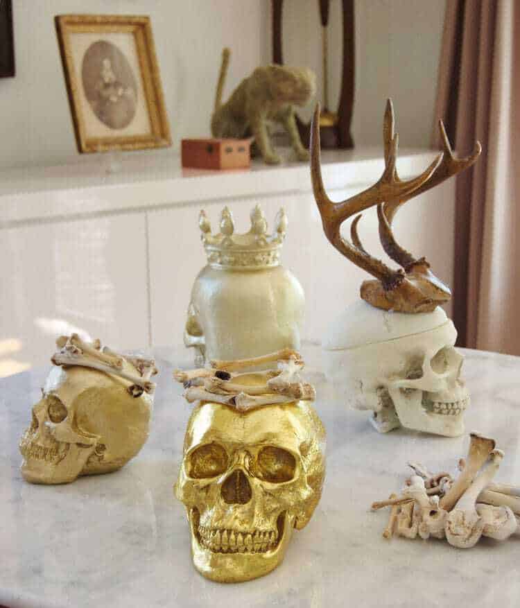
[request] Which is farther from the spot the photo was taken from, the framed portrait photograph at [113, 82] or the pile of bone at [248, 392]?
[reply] framed portrait photograph
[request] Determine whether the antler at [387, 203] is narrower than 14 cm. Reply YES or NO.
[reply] NO
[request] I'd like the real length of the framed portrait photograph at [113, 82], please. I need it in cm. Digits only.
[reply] 29.8
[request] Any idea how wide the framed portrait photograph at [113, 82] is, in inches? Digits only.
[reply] 7.8
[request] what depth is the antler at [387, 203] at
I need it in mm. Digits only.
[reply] 1794
